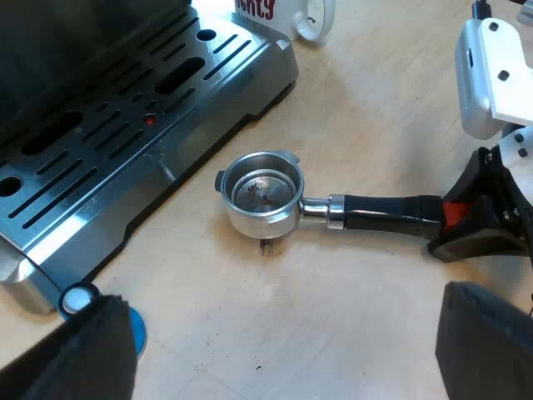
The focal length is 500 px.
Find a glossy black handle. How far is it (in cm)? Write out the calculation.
Pixel: (417, 216)
Edges: (344, 216), (443, 217)
Size in the image = sqrt((443 - 344)^2 + (217 - 216)^2) = 99 px
Real size: about 6.9 cm
Depth = focal length * real size / size in the image = 500 * 6.9 / 99 = 34.8 cm
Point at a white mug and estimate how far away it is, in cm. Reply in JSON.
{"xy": [284, 16], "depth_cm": 52.8}
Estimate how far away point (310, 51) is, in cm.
54.9
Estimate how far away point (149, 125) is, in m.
0.41
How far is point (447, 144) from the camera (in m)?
0.47
